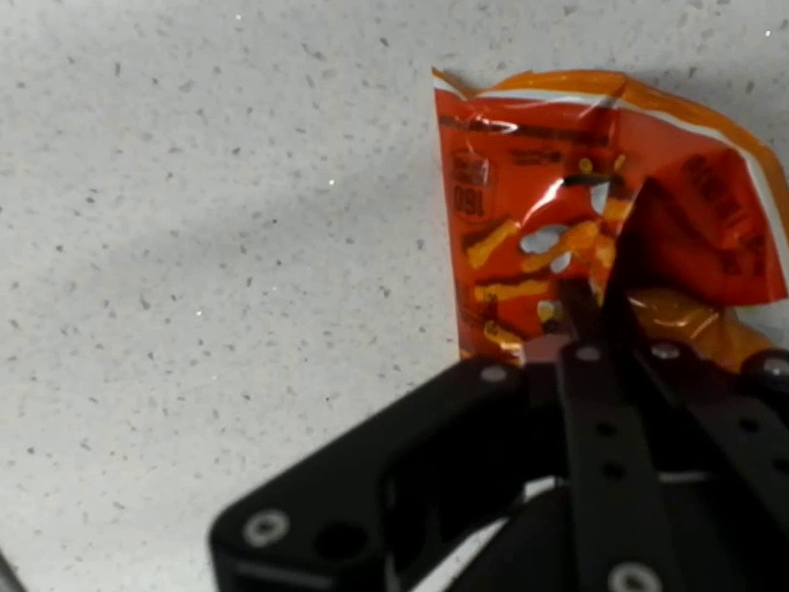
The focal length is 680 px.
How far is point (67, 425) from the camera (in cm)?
24.7
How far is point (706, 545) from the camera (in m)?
0.083
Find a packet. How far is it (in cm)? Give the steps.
Pixel: (584, 153)
Opposite edges: (448, 220), (787, 188)
Apparent size = √((787 - 448)² + (220 - 188)²) = 341 px
True size ≈ 8.1 cm
Depth = focal length × true size / apparent size = 680 × 8.1 / 341 = 16.2 cm
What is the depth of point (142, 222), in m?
0.213
